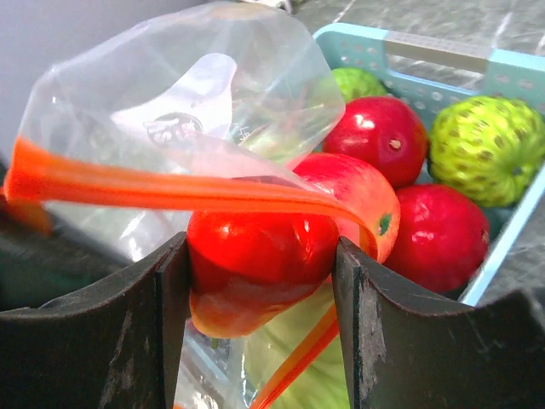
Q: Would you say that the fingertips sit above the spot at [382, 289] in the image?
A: yes
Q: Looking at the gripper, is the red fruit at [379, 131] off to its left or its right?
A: right
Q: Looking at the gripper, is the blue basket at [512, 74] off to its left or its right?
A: right
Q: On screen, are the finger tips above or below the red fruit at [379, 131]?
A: below
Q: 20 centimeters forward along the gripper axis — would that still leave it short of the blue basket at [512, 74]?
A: no
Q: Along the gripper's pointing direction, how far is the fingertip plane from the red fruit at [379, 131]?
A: about 9.5 centimeters
